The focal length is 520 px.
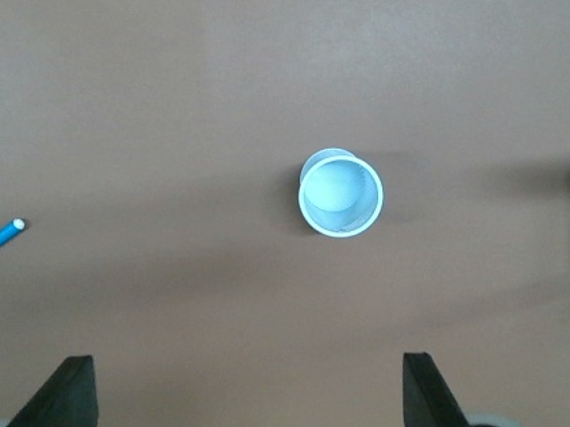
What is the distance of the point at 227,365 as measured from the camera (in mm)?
712

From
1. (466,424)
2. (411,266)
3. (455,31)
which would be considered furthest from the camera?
(411,266)

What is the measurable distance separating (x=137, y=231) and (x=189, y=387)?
222mm

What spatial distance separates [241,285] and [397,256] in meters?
0.206

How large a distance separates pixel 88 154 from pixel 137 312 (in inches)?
8.47

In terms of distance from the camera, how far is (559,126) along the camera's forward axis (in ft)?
2.101

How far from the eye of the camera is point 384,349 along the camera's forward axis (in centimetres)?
70.5

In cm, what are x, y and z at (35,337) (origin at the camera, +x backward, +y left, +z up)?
(-70.5, 33.2, -16.4)

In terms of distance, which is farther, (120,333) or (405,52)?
(120,333)

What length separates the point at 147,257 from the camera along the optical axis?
2.235 ft

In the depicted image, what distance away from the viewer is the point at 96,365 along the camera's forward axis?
0.713 m

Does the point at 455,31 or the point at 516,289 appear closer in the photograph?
the point at 455,31

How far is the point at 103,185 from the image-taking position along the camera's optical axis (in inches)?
26.05

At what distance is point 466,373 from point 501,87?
377 millimetres

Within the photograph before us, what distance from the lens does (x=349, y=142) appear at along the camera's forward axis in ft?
2.124

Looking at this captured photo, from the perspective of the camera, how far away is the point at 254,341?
0.704 m

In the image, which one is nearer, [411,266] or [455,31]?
[455,31]

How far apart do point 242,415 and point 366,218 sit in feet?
1.114

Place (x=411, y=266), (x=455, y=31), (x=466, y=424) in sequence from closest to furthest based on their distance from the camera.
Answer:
(x=466, y=424) → (x=455, y=31) → (x=411, y=266)

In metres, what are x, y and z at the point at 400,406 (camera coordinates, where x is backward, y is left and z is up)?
(-0.722, -0.155, -0.257)

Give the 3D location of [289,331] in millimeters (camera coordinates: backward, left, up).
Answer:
(-701, -6, -154)

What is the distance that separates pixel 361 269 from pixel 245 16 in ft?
1.143

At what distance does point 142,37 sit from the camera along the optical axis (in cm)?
62.2
